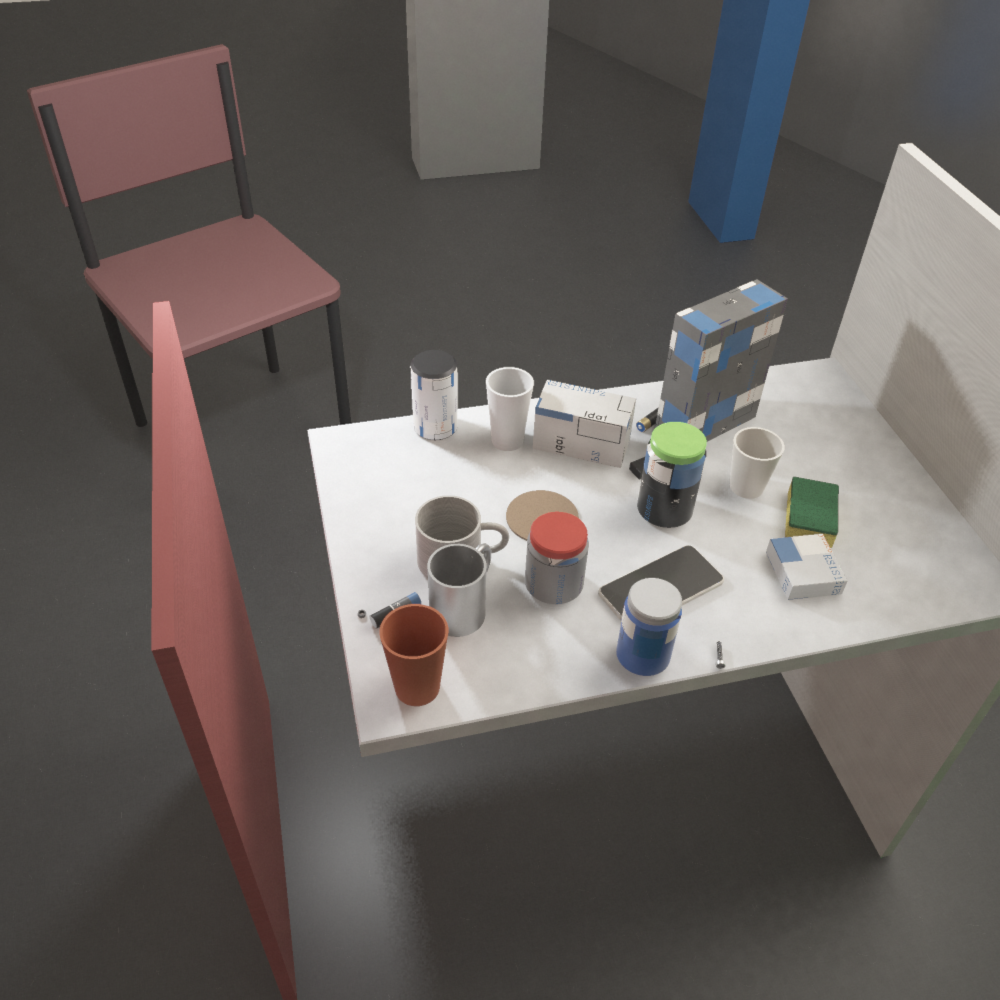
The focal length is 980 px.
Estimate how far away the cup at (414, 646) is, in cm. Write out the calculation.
Actual size ≈ 11.7 cm
Edge pixels: (414, 604), (414, 705)
Size in pixels = 705 - 604 = 101 px
Distance from the camera = focal length × actual size / size in pixels = 980 × 11.7 / 101 = 113.5 cm
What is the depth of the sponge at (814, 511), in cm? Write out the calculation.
Actual size ≈ 6.7 cm
Edge pixels: (787, 507), (837, 516)
Size in pixels = √((837 - 787)² + (516 - 507)²) = 51 px
Distance from the camera = focal length × actual size / size in pixels = 980 × 6.7 / 51 = 128.7 cm
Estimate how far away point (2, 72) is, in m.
4.037
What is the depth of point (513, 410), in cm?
137.5
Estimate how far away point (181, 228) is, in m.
3.189
